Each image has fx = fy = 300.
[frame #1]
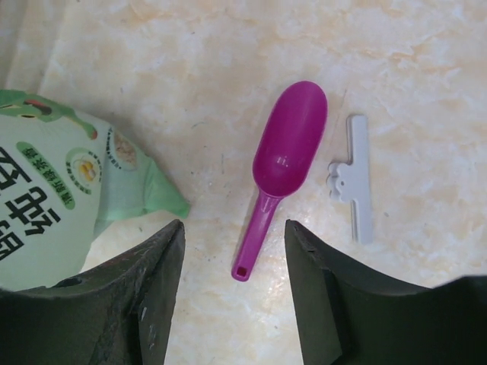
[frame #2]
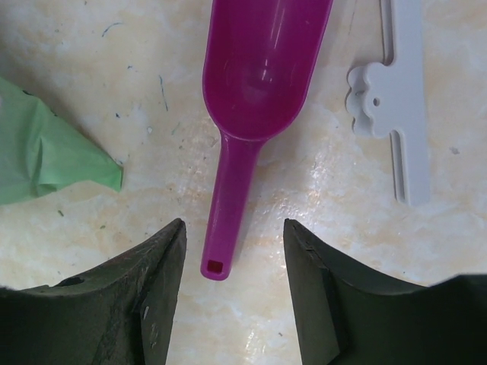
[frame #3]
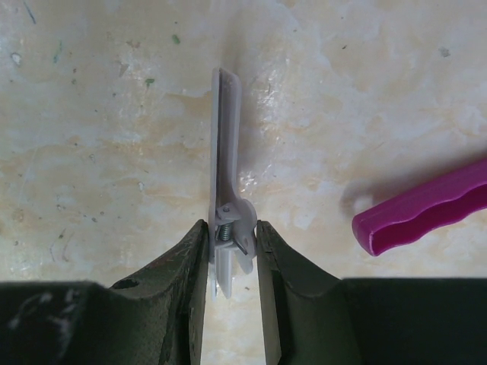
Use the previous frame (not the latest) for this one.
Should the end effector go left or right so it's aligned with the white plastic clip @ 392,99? Right.
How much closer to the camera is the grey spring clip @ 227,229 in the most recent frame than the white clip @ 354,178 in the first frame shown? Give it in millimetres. 196 mm.
